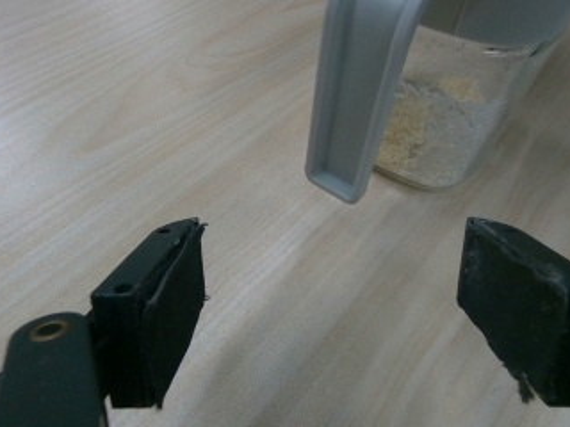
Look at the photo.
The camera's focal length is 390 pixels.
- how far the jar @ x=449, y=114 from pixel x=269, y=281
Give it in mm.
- 86 mm
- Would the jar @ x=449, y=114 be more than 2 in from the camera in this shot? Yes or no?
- yes
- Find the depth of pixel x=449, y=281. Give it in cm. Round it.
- 14 cm
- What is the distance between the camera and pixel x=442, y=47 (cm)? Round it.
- 11 cm
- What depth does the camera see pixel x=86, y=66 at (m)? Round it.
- 0.21 m
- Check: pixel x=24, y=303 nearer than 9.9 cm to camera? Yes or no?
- no
